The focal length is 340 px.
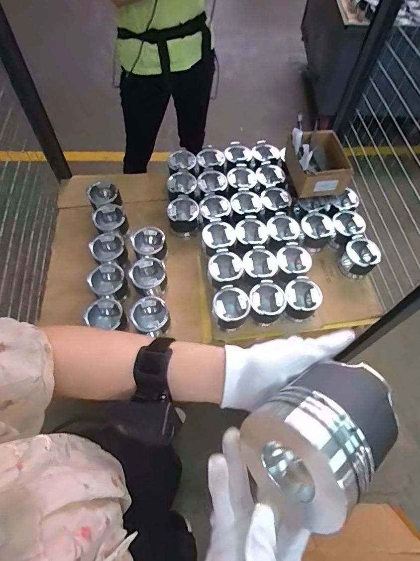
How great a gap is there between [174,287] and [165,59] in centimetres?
75.1

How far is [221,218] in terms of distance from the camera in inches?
40.84

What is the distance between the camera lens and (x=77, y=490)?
25.9cm

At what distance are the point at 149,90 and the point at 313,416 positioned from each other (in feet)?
4.166

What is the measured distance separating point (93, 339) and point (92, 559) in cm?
18.6

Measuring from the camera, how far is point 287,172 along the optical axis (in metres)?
1.161

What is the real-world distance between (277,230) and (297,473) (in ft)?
2.842

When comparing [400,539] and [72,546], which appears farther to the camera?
[400,539]

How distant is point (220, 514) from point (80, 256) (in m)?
0.970

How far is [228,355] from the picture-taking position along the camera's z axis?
1.070 feet

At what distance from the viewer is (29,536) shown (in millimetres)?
207

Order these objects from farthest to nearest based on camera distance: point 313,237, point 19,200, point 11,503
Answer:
point 313,237 > point 19,200 > point 11,503

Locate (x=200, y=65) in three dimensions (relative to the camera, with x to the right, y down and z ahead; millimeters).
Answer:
(-33, -736, 1160)

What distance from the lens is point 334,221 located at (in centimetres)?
106.9

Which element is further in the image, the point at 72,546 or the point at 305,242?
the point at 305,242

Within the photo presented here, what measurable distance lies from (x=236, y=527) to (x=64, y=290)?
84.6cm

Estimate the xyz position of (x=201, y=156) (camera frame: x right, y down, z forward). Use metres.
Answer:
(-0.029, -0.436, 1.191)

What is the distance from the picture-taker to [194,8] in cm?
102.7

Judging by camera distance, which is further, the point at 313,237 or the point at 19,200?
the point at 313,237

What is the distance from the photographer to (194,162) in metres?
1.181

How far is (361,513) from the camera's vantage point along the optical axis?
1200 millimetres

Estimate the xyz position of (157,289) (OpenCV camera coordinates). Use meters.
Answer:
(-0.152, 0.027, 0.976)

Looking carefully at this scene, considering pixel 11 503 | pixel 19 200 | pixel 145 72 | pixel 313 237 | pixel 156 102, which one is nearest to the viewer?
pixel 11 503
